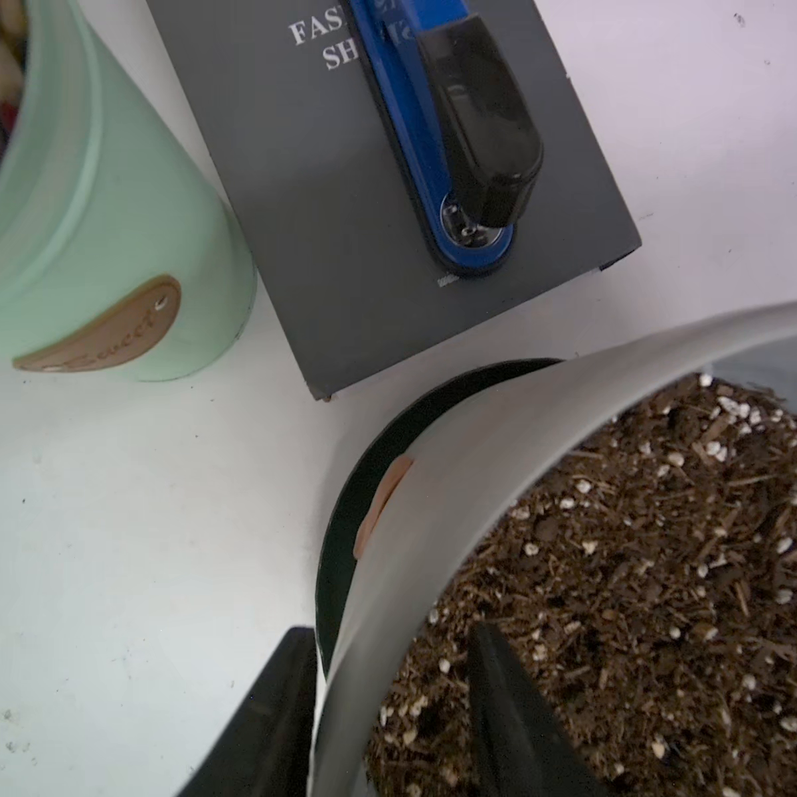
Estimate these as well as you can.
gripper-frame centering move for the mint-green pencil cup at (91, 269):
8.2 centimeters left and 6.2 centimeters up
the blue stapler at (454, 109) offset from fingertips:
2.0 centimeters right, 10.1 centimeters up and 11.7 centimeters forward
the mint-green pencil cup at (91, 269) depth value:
12.0 centimeters
